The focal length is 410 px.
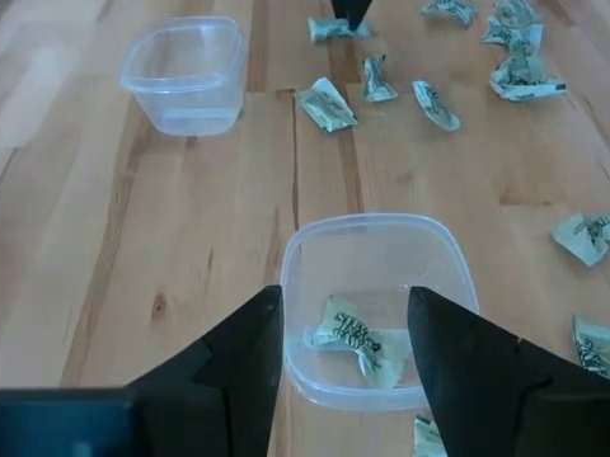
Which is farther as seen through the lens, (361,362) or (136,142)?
(136,142)

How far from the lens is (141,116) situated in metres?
0.35

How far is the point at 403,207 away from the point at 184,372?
22.8cm

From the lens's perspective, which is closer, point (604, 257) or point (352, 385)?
point (352, 385)

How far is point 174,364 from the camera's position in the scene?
0.07 metres

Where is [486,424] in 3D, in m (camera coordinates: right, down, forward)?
(0.031, 0.033, 0.068)

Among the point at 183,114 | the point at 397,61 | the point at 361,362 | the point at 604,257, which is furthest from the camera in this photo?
the point at 397,61

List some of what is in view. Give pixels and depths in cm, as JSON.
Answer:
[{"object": "crumpled packet", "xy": [353, 342], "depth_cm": 20.6}]

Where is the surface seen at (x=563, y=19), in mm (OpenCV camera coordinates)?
(245, -198, 385)

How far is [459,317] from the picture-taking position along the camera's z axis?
84 millimetres

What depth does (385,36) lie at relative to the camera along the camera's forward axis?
0.39m

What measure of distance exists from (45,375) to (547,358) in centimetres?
25.0

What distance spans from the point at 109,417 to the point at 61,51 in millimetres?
495

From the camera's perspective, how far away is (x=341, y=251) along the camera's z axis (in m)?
0.26

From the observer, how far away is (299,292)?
24.2 cm

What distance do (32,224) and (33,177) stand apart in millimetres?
49

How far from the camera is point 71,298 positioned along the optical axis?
0.25 meters

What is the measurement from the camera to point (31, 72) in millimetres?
404
